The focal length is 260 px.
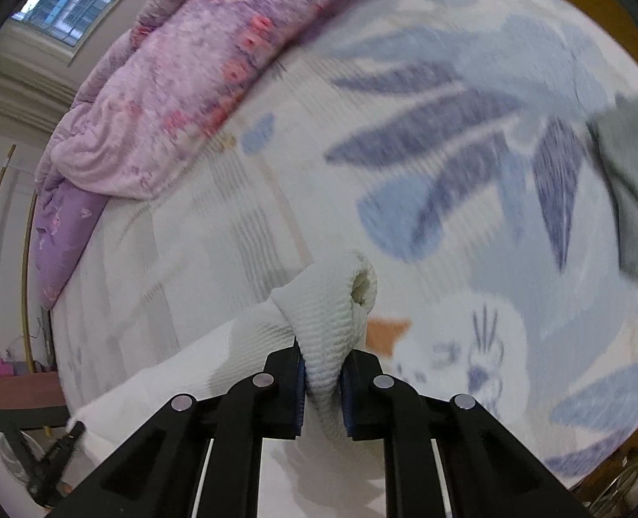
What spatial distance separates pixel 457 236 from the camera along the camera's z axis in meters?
0.231

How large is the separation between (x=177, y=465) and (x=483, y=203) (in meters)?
0.289

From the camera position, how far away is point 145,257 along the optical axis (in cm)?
40.6

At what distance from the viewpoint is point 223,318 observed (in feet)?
0.988

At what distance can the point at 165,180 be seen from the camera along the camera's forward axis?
403mm

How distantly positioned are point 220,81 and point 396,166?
28.9cm

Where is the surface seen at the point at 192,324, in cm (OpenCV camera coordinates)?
(-17.4, 8.8, 32.5)

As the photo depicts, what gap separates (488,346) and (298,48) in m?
0.514

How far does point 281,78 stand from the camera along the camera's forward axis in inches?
14.00

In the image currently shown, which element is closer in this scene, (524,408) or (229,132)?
(524,408)

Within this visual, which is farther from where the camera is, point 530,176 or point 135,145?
point 135,145

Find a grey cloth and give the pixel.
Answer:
(632, 178)

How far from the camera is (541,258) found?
0.193 metres

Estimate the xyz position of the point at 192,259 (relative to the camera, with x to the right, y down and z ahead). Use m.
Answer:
(-0.174, -0.001, 0.337)

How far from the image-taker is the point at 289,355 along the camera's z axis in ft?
0.298

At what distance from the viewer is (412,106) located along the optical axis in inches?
10.59

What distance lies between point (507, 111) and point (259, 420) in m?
0.364

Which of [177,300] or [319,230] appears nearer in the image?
[319,230]
